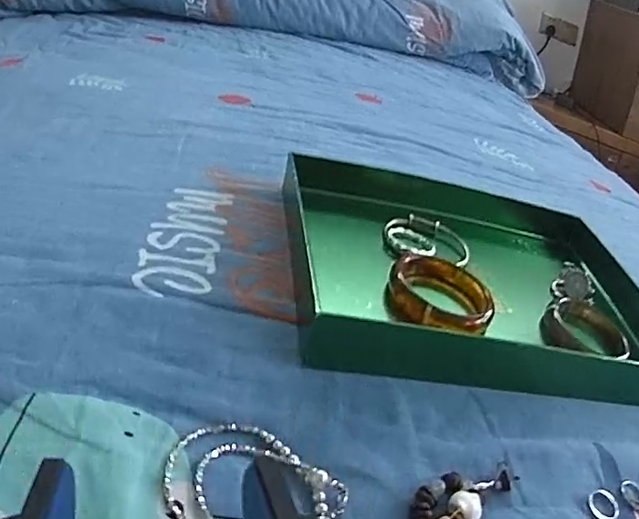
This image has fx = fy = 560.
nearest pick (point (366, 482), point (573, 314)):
Point (366, 482)
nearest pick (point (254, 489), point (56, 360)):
Point (254, 489)
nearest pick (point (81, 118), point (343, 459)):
Point (343, 459)
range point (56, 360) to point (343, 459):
15.2 cm
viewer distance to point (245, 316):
31.6 cm
